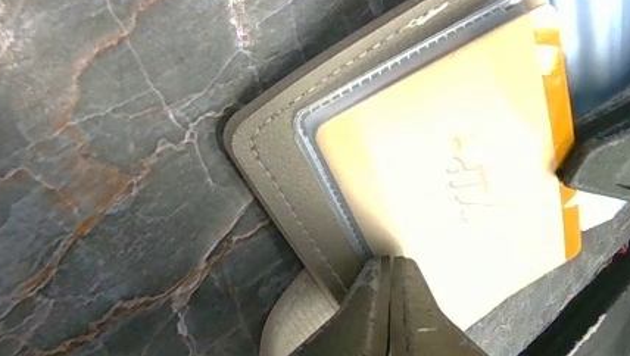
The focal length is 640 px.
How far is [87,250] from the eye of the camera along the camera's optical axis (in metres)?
0.10

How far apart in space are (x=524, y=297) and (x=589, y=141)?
9.9cm

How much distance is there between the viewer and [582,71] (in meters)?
0.14

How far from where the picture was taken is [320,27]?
0.401 feet

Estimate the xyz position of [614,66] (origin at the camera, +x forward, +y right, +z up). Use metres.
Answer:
(0.148, 0.073, 0.027)

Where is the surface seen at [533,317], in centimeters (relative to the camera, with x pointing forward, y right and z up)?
(23.7, 8.5, -5.4)

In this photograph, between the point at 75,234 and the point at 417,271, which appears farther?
the point at 417,271

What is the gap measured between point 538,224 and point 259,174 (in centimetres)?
8.0

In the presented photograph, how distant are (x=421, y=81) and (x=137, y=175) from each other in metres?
0.06

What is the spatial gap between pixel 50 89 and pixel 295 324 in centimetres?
7.0

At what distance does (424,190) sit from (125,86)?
0.07 meters

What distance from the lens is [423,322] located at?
0.10 meters

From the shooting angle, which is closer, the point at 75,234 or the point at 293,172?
the point at 75,234

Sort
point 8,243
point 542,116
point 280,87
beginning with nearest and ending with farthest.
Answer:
point 8,243 → point 280,87 → point 542,116

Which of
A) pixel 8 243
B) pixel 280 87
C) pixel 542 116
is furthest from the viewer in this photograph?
pixel 542 116

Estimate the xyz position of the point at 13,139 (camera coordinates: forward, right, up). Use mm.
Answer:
(92, -40, 5)

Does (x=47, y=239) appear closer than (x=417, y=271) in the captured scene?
Yes

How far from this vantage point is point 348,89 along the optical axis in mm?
123

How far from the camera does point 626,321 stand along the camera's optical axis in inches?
12.77

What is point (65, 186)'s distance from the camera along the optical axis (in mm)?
99

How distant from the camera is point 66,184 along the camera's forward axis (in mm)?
99

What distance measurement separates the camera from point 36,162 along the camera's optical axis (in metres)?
0.10

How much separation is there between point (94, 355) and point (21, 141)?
1.53 inches
